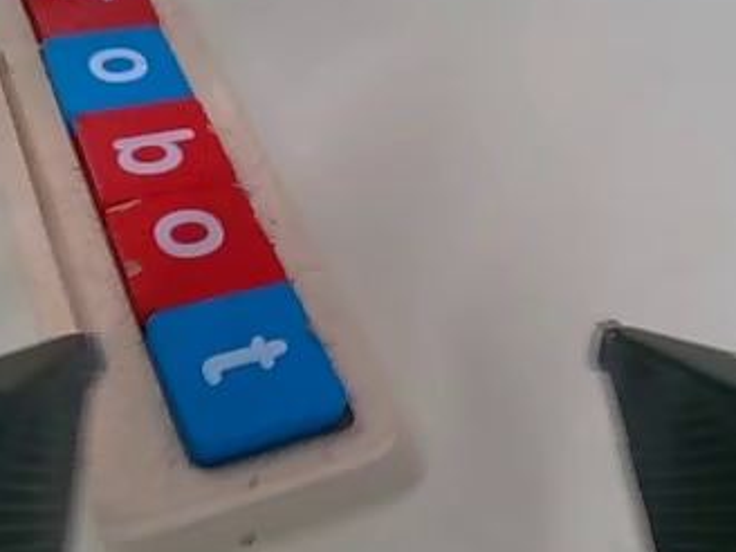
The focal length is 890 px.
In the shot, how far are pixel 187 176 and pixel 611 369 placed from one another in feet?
0.36

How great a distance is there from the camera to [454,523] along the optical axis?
0.16 m

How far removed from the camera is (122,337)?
164mm

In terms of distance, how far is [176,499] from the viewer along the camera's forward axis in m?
0.15

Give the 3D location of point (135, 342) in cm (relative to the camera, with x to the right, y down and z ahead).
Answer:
(-4.4, 1.2, 16.3)

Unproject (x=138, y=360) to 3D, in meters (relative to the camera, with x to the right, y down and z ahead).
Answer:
(-0.043, 0.016, 0.161)

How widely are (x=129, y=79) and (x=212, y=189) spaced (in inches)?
1.67

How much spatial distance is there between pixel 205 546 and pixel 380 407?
4.2 cm

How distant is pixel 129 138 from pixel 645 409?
135 millimetres

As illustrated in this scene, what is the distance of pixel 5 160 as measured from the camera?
7.63 inches

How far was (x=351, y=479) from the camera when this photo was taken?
0.16 m

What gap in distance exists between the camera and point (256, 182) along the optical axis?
20.4 centimetres

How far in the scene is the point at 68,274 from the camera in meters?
0.17

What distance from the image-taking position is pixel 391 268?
19.4 cm

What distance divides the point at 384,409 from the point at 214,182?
6.1 cm

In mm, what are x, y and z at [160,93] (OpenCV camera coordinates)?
(-49, -43, 205)

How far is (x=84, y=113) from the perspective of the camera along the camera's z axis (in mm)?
197

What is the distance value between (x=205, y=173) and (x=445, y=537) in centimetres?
8.9
